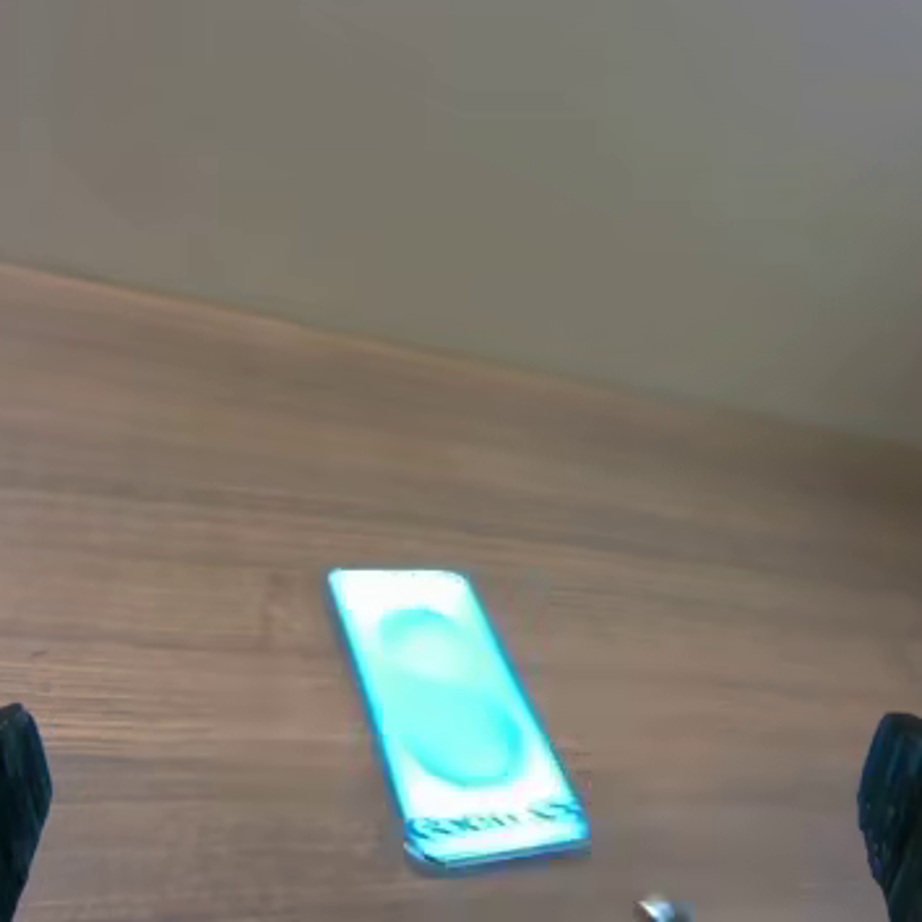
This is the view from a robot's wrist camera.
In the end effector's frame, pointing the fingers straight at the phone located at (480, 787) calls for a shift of 5 mm to the right and 173 mm down.
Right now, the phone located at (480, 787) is 230 mm from the gripper tips.
